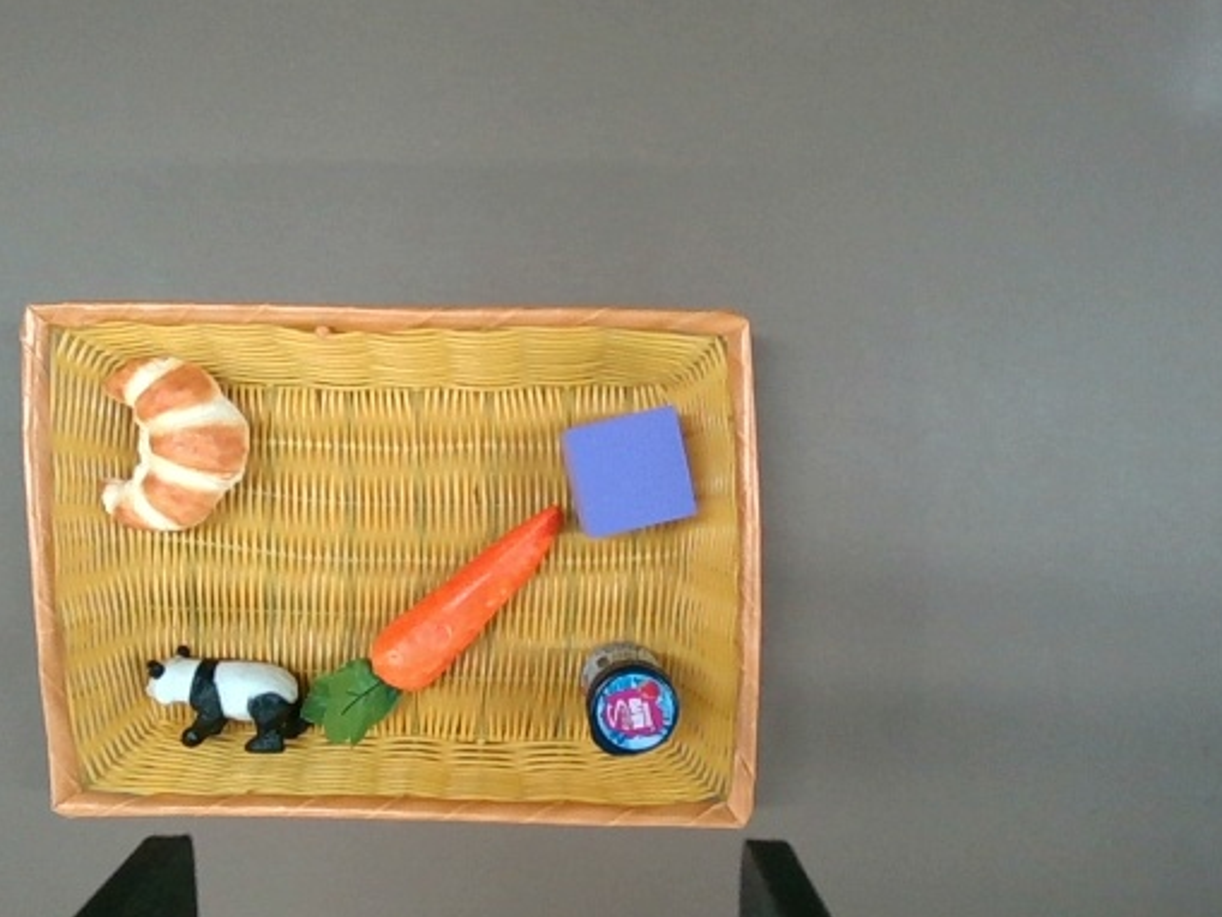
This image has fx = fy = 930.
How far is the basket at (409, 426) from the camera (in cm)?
51.1
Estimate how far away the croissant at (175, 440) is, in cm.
52.6
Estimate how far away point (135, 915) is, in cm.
12.8
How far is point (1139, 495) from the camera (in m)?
0.568
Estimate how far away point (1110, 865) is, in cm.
58.4
